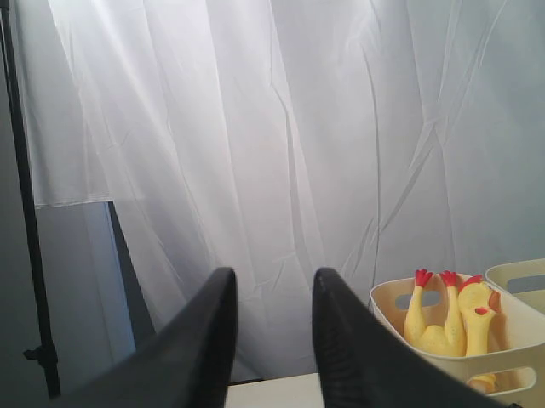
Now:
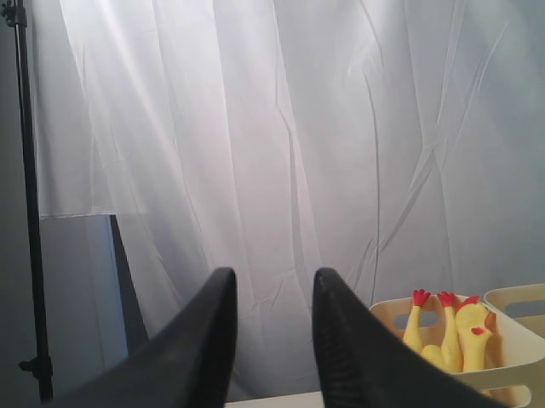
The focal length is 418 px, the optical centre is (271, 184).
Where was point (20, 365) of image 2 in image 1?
[25, 353]
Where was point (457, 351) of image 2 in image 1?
[461, 331]
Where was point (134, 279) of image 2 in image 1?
[135, 264]
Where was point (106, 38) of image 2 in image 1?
[92, 18]
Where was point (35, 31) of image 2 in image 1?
[18, 11]
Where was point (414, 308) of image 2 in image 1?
[416, 288]
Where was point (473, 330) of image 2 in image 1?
[476, 310]
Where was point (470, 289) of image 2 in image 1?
[472, 264]
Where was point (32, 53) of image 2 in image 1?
[17, 37]
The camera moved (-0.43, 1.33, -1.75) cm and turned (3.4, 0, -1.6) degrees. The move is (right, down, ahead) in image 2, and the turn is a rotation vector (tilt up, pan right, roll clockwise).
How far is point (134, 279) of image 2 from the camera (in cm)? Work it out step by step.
Match in image 1: (135, 264)
Lens distortion: small
Without the rotation = (135, 264) rotated by (-3.4, 0, 1.6) degrees = (131, 286)
Shift in y = 286 − 279 = 7 px, too small to triangulate
Depth ≈ 95.8 cm
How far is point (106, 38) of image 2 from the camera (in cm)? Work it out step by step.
Match in image 1: (92, 18)
Lens distortion: small
Without the rotation = (92, 18) rotated by (-3.4, 0, 1.6) degrees = (100, 41)
Shift in x = 100 − 106 = -6 px, too small to triangulate
Depth ≈ 84.5 cm
